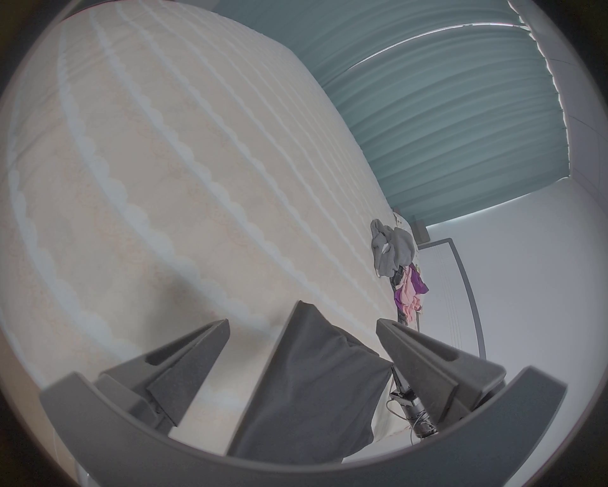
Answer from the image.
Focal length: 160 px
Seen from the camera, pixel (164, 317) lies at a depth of 0.091 meters.
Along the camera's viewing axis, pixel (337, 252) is 0.309 meters out.
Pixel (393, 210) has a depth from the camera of 1.591 meters.
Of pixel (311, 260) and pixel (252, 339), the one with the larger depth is pixel (311, 260).
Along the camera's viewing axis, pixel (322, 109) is 0.574 meters out.
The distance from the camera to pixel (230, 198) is 0.161 meters.
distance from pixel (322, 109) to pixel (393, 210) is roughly 1.357 meters
